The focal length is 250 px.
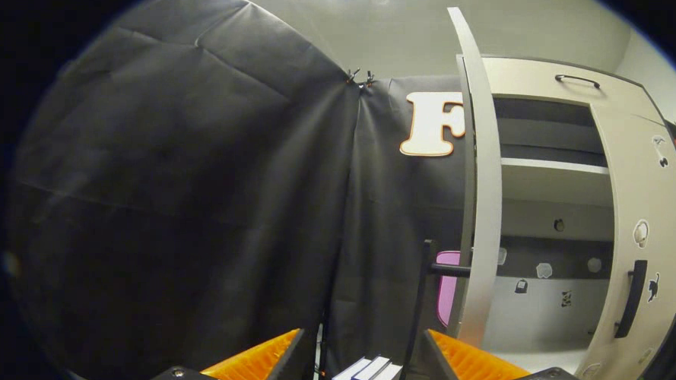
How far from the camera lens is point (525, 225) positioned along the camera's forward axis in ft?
1.576

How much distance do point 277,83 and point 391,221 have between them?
0.582 meters

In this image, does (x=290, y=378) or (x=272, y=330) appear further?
(x=272, y=330)

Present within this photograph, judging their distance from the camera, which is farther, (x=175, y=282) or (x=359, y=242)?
(x=359, y=242)

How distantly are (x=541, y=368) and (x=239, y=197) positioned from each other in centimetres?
74.7

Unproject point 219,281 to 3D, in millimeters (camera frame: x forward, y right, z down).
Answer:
(408, -241, 192)

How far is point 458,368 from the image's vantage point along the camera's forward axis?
0.233ft

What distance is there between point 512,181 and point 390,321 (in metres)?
0.604

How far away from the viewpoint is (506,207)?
52.3 centimetres

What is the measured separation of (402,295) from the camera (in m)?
0.676

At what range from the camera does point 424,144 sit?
0.754m

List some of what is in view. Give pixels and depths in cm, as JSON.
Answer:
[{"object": "inner shelf", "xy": [550, 166], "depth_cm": 30.6}]

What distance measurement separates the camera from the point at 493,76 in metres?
0.373

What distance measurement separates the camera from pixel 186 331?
0.316 meters

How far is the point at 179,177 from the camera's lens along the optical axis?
37.1 centimetres

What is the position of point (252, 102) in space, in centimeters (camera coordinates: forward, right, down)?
(50.9, -19.9, -23.3)

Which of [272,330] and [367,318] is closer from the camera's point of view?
[272,330]

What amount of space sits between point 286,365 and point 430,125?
32.84 inches
